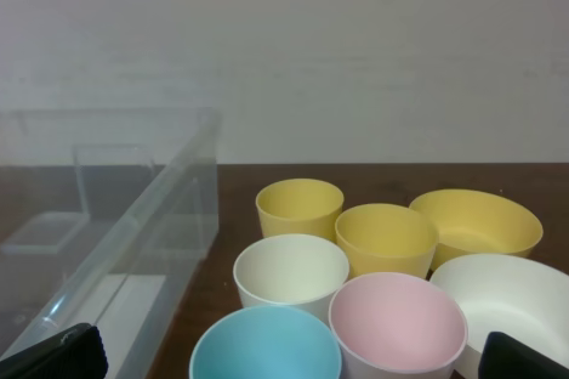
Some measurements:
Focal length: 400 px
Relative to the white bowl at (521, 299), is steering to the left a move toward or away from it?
Away from
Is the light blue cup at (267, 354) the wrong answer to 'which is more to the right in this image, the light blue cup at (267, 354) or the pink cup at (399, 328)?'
Yes
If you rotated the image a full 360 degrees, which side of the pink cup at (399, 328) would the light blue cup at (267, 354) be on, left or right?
Left
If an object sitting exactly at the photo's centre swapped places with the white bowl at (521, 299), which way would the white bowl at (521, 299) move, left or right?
Left
